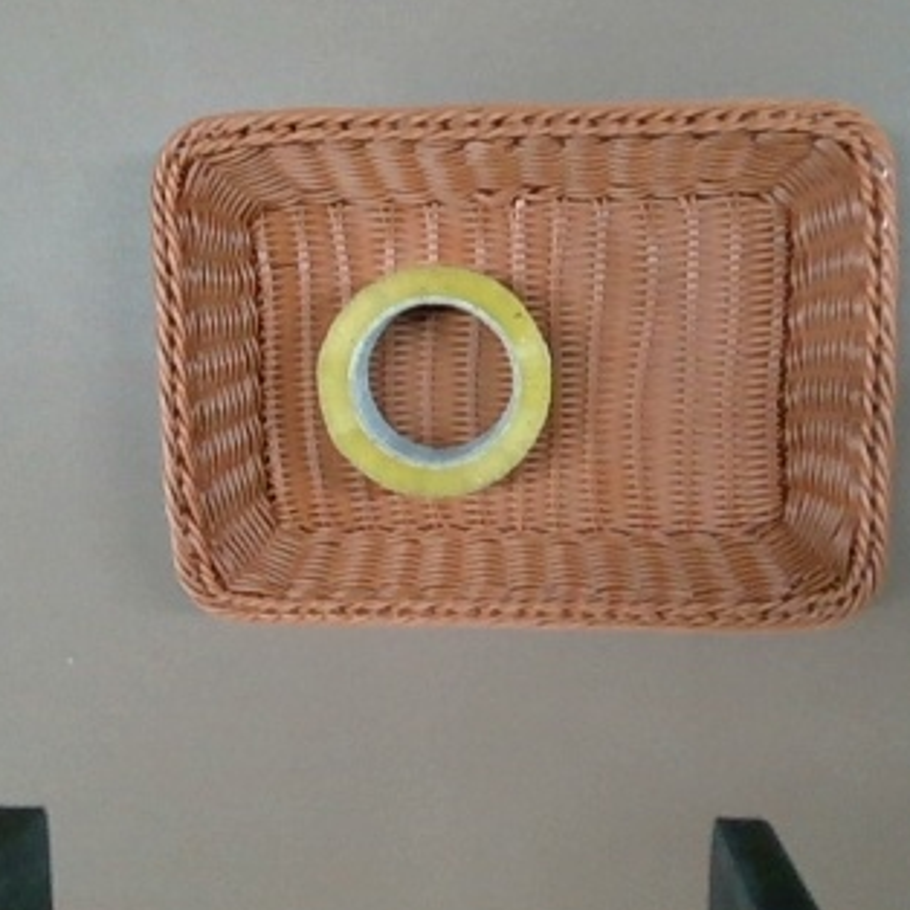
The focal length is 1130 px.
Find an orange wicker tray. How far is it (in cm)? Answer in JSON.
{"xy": [696, 253], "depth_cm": 56.8}
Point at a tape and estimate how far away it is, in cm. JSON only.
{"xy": [415, 470], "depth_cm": 55.0}
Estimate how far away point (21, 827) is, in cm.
14.4
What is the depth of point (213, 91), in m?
0.581
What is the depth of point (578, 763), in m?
0.616
